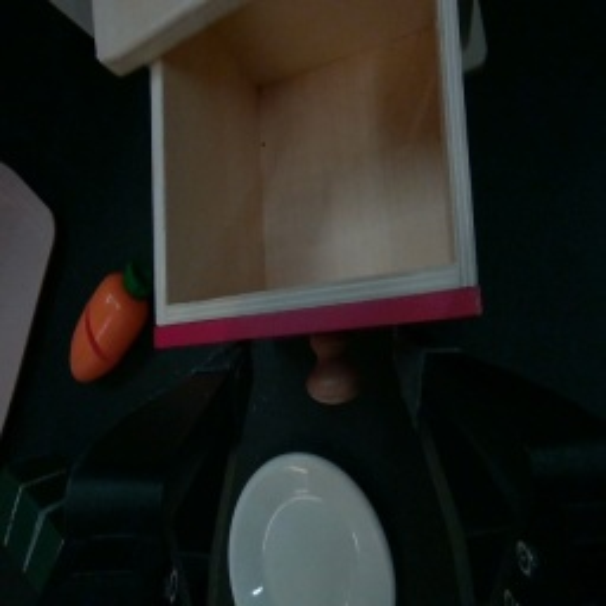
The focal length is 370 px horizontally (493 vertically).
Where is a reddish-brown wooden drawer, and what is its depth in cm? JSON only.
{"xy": [308, 178], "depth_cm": 20.1}
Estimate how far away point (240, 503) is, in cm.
20.5
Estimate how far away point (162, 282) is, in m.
0.13
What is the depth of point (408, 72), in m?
0.19
